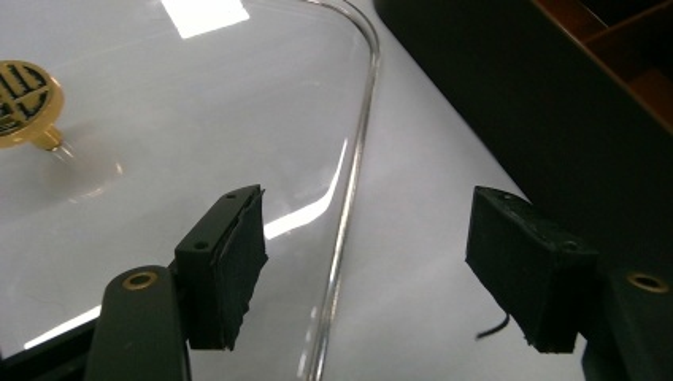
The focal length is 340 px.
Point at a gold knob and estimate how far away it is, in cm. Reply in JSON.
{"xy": [24, 99], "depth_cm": 11.4}
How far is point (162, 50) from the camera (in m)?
0.174
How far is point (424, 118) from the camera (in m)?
0.173
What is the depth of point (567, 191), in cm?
13.6
